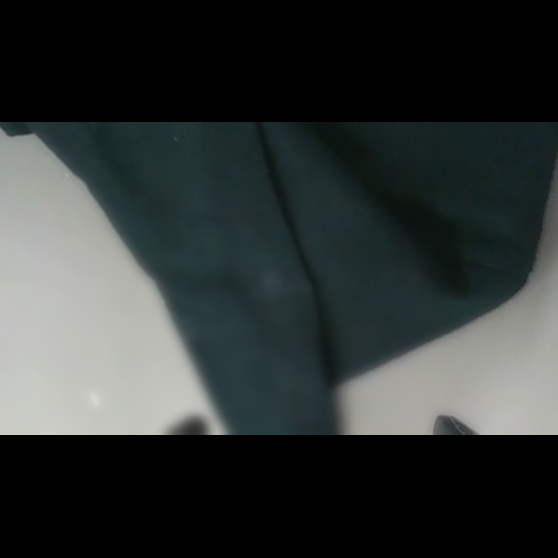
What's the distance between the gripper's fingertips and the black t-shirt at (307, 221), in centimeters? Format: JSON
{"value_cm": 8}

